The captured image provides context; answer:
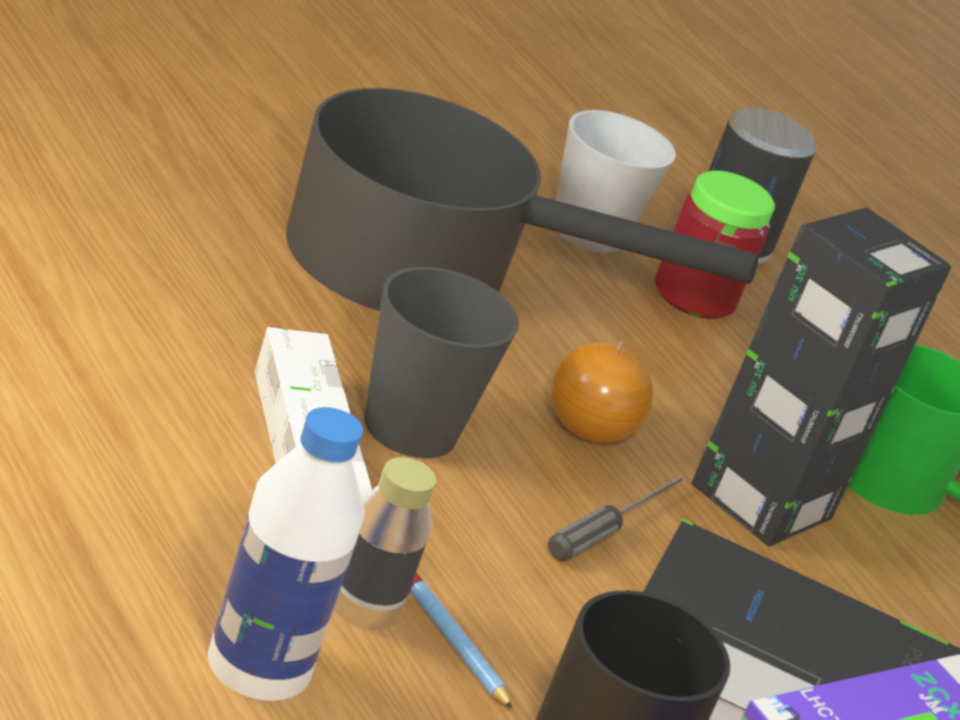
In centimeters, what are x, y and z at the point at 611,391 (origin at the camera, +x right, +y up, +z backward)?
(8.7, -2.1, -142.2)

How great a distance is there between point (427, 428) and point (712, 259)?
25.3 cm

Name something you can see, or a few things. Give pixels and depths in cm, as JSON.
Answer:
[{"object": "pen", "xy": [459, 641], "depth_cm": 123.1}, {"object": "screwdriver", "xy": [593, 528], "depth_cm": 134.6}]

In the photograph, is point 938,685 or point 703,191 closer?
point 938,685

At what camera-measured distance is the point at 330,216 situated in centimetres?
150.6

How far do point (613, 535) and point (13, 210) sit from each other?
478 millimetres

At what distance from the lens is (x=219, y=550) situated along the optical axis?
49.22 inches

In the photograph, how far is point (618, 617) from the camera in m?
1.146

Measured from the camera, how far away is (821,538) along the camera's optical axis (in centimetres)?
144.4

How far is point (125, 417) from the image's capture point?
4.367ft

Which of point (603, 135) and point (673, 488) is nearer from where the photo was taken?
point (673, 488)

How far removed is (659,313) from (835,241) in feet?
1.031

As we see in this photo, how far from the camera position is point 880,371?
137.6cm

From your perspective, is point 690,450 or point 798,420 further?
point 690,450

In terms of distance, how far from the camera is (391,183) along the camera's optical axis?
1.648 metres

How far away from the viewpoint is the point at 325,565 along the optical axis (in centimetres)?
111.1

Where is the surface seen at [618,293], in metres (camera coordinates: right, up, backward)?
(0.106, 0.051, -1.645)

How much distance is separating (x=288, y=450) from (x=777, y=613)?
0.315 m
